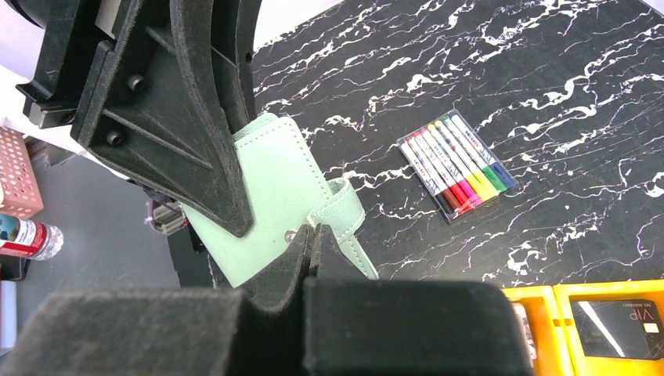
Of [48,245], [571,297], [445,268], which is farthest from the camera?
[48,245]

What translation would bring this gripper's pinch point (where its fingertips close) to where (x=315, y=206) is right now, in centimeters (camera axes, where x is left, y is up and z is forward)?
(0.0, 1.1, 0.8)

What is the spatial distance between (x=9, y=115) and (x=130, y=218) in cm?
28.4

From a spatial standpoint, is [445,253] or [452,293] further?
[445,253]

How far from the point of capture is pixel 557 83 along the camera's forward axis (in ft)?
1.631

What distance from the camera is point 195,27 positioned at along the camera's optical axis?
0.125 m

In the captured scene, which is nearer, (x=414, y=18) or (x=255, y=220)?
(x=255, y=220)

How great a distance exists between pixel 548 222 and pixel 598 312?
0.375 feet

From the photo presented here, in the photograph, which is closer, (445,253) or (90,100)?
(90,100)

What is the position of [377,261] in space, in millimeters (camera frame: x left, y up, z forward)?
(-61, -95, 465)

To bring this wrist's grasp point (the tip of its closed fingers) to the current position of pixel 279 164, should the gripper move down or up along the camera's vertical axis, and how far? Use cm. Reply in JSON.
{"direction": "up", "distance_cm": 3.0}

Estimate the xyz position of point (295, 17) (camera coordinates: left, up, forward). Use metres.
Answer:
(0.075, 0.354, 0.688)

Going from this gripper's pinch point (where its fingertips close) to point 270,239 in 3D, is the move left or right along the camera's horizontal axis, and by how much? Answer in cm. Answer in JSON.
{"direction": "left", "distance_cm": 2.2}

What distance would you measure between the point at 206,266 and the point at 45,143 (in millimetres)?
533

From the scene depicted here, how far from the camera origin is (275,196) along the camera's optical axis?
0.519 ft

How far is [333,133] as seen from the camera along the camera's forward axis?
0.561m

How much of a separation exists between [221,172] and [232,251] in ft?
0.145

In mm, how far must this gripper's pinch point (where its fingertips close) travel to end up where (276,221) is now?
23

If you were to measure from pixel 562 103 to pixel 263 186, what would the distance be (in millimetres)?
504

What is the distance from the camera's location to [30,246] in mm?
572

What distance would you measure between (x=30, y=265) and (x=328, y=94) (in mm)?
634

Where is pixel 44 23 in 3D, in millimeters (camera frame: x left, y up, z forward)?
(121, 70, 141)

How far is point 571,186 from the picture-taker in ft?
1.440

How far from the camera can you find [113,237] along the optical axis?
1.962 feet

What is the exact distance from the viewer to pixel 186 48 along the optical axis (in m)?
0.125

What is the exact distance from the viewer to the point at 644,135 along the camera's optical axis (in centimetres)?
44.1

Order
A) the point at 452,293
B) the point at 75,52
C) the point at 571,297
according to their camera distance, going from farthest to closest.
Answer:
the point at 571,297, the point at 75,52, the point at 452,293
